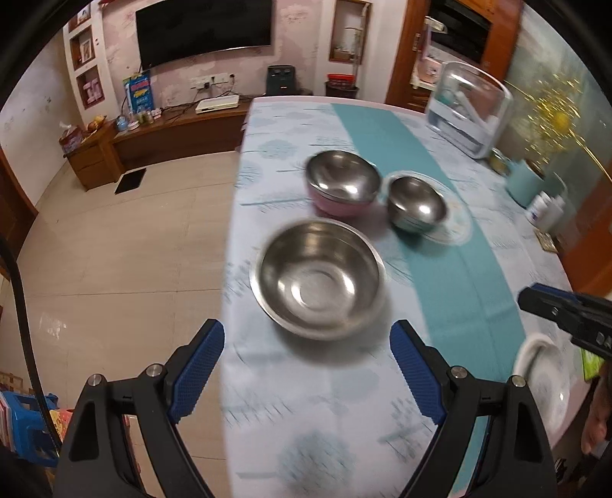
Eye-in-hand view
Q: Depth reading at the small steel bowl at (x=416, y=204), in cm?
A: 35.8
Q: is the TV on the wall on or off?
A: It looks off, since the screen is all black.
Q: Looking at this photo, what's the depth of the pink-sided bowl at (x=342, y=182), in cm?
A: 36.6
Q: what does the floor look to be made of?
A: It looks like glossy beige tile.
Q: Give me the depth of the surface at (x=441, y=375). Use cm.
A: 6.9
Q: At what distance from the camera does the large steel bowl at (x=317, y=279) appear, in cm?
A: 30.2
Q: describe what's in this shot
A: A gripper's view of a long table with a patterned white and teal covering and metal bowls on it, in a room with a wall-mounted TV and a low wooden unit.
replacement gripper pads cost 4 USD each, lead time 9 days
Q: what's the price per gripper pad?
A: 4 USD each
